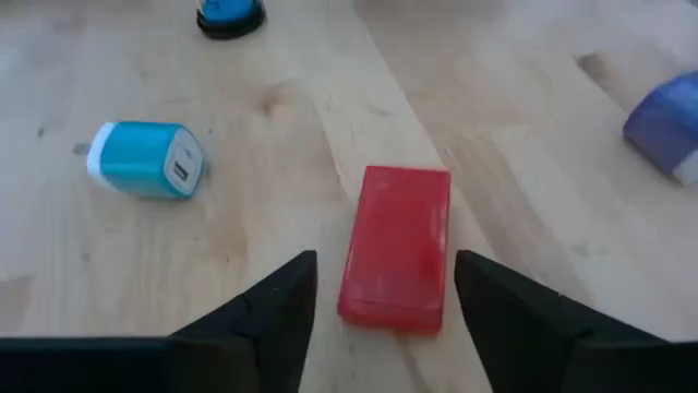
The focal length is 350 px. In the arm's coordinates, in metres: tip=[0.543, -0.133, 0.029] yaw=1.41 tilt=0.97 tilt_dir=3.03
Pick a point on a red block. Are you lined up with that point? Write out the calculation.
Red block: at (390, 295)
Where the gripper would land if lowered straight down: (384, 267)
Offset right in the image ≈ 0.001 m
Offset up in the image ≈ -0.009 m
Image right, in the arm's axes = (cos(yaw), sin(yaw)) = (cos(1.41), sin(1.41)) = (0.160, 0.987)
Image up, in the arm's axes = (-sin(yaw), cos(yaw)) = (-0.987, 0.160)
Move = offset right × image right + offset up × image up = 0.001 × (0.160, 0.987) + (-0.009) × (-0.987, 0.160) = (0.009, 0.000) m
Target = tip + move = (0.543, -0.133) + (0.009, 0.000) = (0.552, -0.133) m
Length of the move = √(0.009² + 0.000²) = 0.009 m
Lined up (within 0.02 m)? 0.009 < 0.02, so yes
